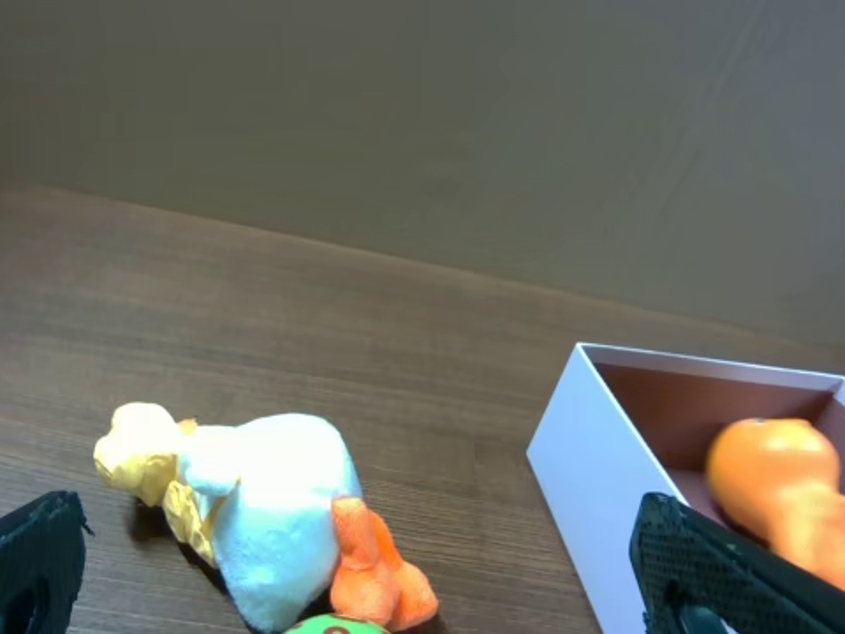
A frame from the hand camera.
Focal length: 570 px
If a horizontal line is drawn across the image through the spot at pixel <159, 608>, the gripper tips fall above it.
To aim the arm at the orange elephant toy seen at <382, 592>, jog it 9 mm to the right and 138 mm down.
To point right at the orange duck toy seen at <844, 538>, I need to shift 245 mm to the right and 154 mm down.
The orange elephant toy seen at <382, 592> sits 242 mm from the camera.
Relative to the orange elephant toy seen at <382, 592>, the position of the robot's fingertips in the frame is higher.
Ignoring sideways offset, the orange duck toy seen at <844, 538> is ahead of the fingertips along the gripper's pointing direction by 139 mm.
